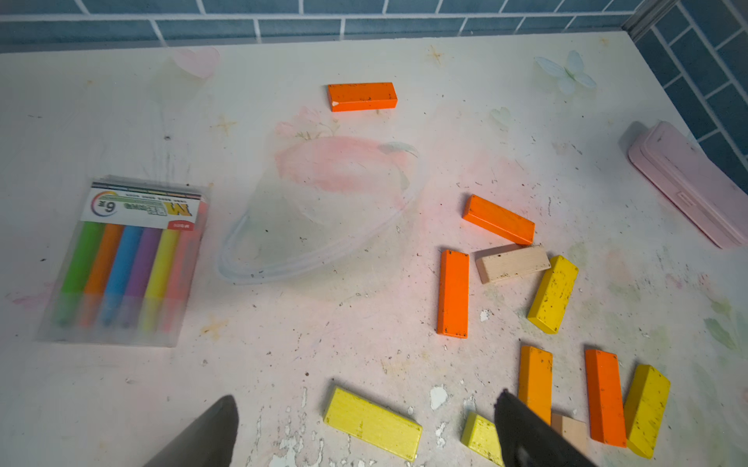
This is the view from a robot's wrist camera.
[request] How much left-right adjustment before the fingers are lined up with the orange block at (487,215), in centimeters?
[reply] 14.7 cm to the right
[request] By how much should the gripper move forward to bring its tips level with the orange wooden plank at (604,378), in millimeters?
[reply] around 136 mm
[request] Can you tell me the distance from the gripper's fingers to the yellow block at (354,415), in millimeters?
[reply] around 170 mm
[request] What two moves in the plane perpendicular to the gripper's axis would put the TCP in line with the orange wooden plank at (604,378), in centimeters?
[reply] 26.5 cm to the right, 16.6 cm down
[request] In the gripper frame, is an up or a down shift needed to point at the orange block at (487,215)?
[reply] down
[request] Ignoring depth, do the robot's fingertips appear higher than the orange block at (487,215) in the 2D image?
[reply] no
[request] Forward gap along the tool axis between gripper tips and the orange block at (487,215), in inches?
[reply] around 9.4 in
